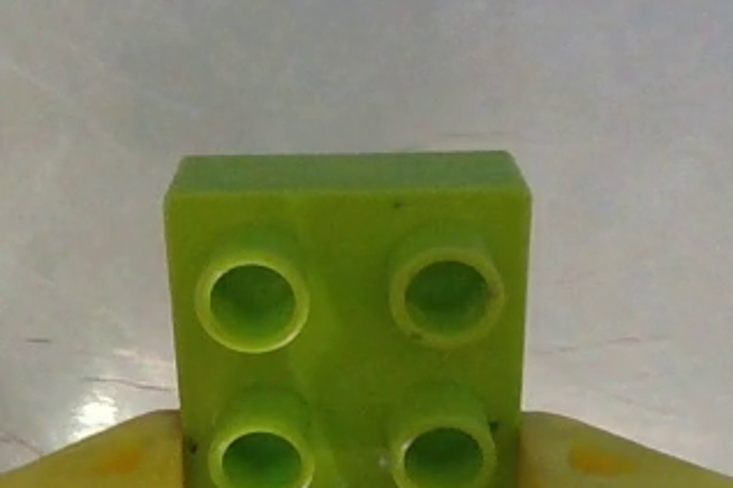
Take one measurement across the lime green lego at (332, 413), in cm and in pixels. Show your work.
Real span ≈ 3.0 cm
Edge pixels: (183, 413), (519, 413)
Apparent span = 519 - 183 = 336 px
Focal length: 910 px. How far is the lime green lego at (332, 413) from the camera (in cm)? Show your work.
Depth = focal length × real span / apparent span = 910 × 3.0 / 336 = 8.1 cm
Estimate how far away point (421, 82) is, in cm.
12.9
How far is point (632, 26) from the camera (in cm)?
12.9
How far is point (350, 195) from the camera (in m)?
0.078
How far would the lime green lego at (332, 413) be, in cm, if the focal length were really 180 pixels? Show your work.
Depth = focal length × real span / apparent span = 180 × 3.0 / 336 = 1.6 cm
